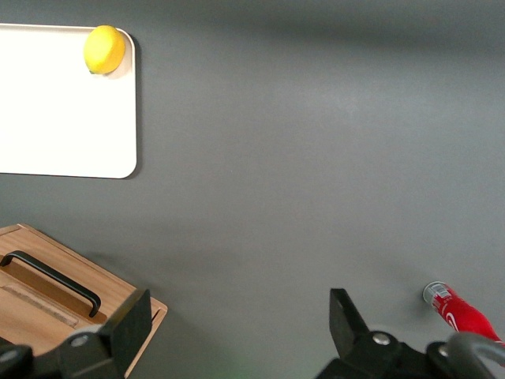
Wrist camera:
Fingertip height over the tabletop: 42 cm.
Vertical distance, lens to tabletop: 56 cm.
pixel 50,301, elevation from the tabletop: 16 cm.
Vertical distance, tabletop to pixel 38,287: 15 cm.
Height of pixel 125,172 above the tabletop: 0 cm.
